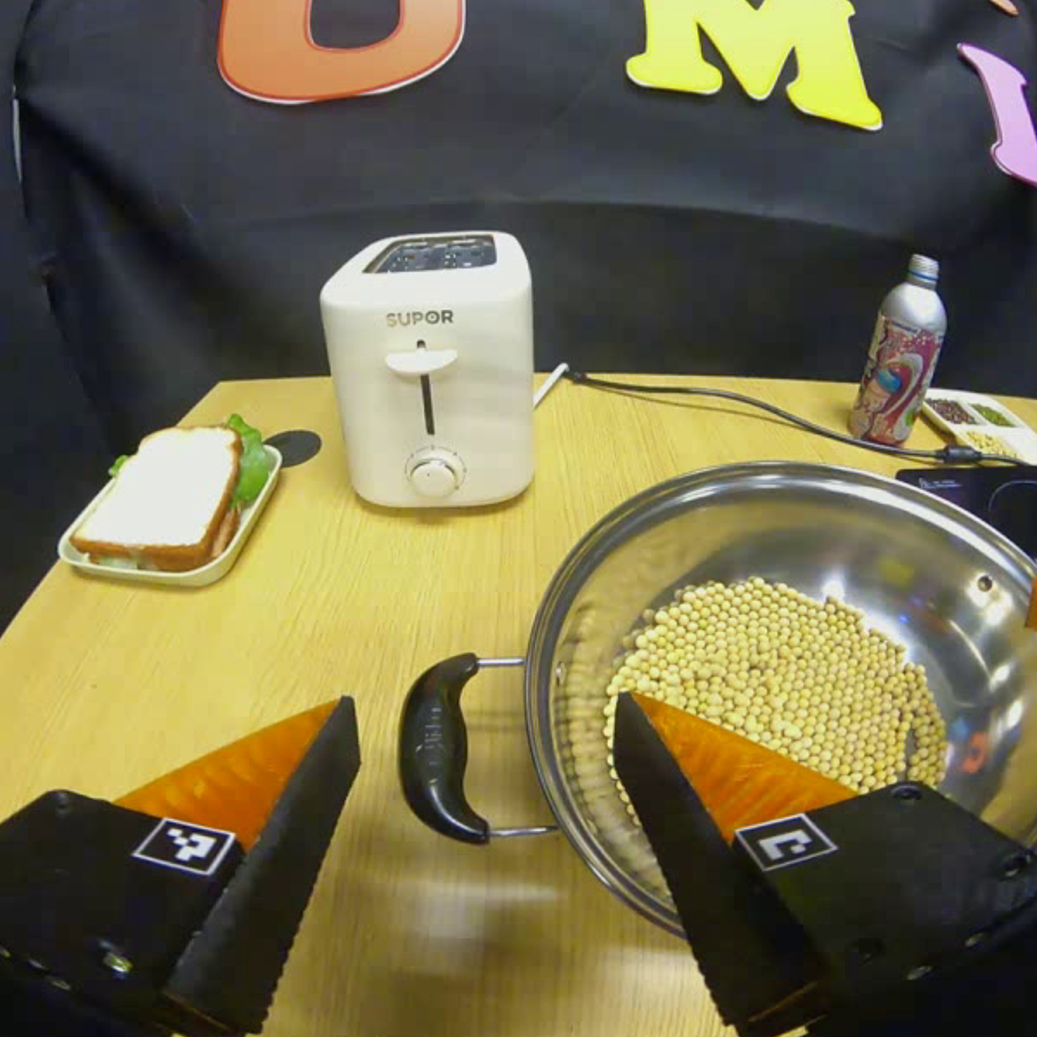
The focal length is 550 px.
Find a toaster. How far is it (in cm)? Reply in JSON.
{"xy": [425, 300], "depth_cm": 25.6}
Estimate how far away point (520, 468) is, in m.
0.323
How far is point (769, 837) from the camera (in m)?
0.067
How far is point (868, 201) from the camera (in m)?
0.476
